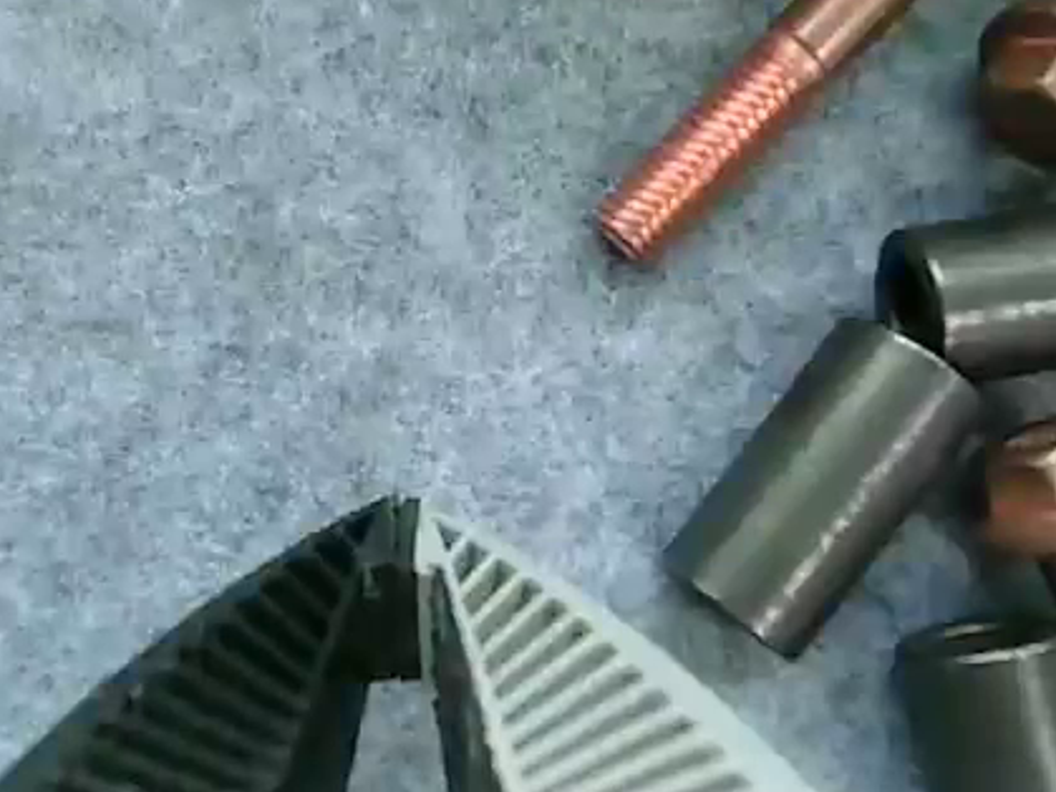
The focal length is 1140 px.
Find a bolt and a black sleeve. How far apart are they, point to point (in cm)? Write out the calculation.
Bolt: pixel (840, 3), depth ≈ 11.5 cm
Black sleeve: pixel (827, 488), depth ≈ 11.1 cm
Offset across the image ≈ 4.8 cm
Depth offset = 11.5 - 11.1 = 0.4 cm
Distance = √(offset across the image² + depth offset²) = √(4.8² + 0.4²) = 4.8 cm
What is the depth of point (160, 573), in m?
0.12
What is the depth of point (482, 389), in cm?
12.3
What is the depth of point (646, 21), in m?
0.12
